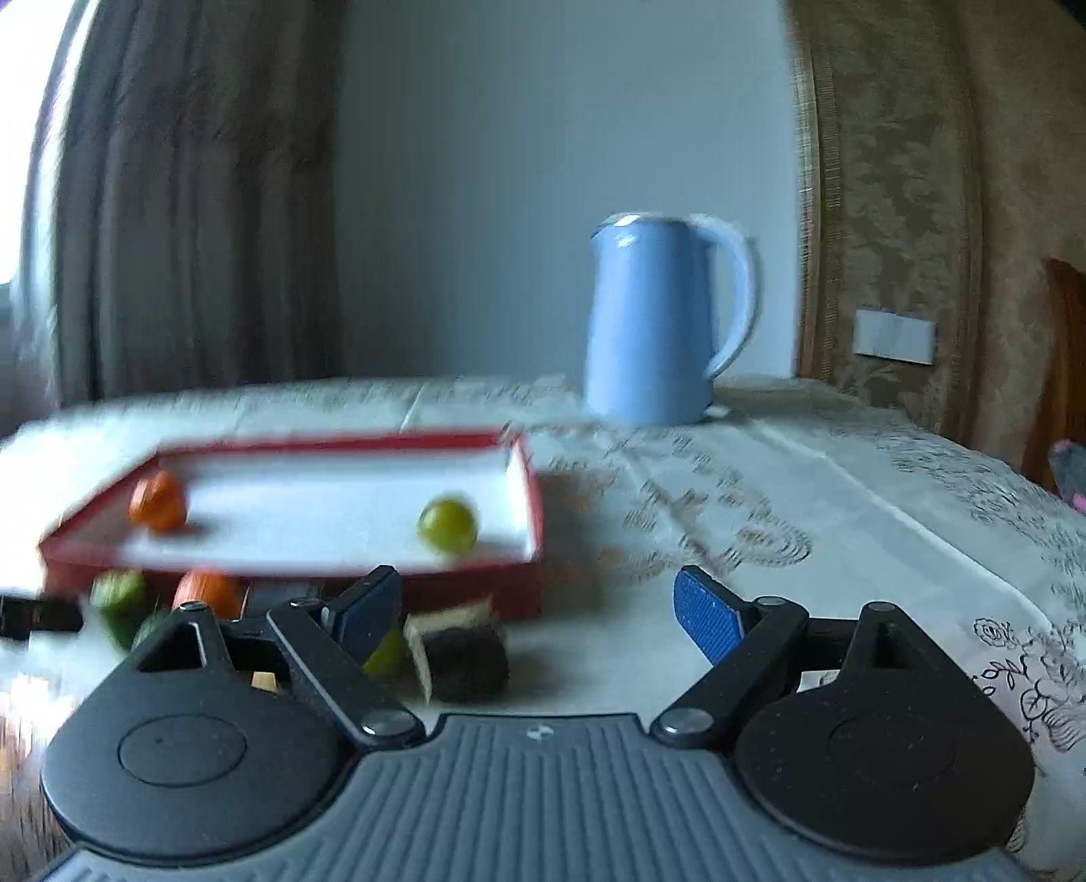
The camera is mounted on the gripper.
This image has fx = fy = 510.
Now find how far the blue kettle at 653,359 is from the green tomato at 446,522. In centimeters, please. 32.5 centimetres
Estimate the green tomato at 446,522's real width, not how big it looks in the image. In centimeters, please. 3.3 centimetres
Which of the orange fruit at 156,507 and the blue kettle at 653,359 is the camera farther from? the blue kettle
